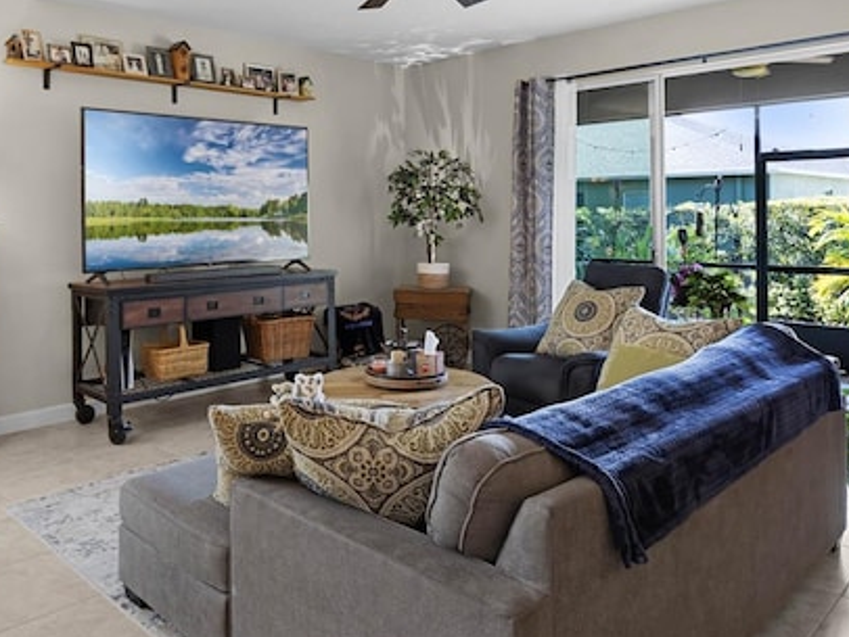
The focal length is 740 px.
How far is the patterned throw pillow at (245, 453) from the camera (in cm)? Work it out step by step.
Edges: (228, 404), (228, 503)
Real span ≈ 25.5 cm
Span in the image = 503 − 404 = 99 px
Depth = focal length × real span / span in the image = 740 × 25.5 / 99 = 190.6 cm
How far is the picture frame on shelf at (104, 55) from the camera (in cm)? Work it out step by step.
Edges: (81, 35), (122, 70)
Real span ≈ 34.6 cm
Span in the image = √((122 − 81)² + (70 − 35)²) = 54 px
Depth = focal length × real span / span in the image = 740 × 34.6 / 54 = 474.1 cm
